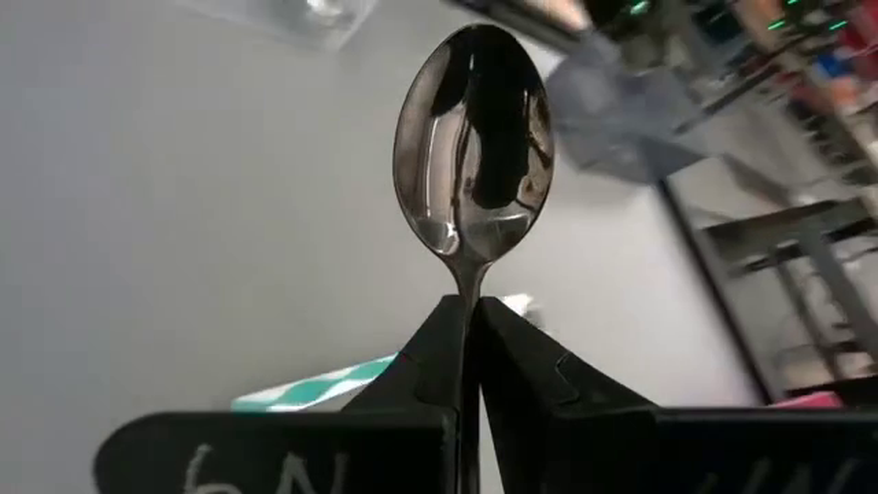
Input: I'd like to know the width of the spoon.
Output: approximately 4.1 cm
Input: At what distance from the camera does the spoon appear?
Output: approximately 10.2 cm
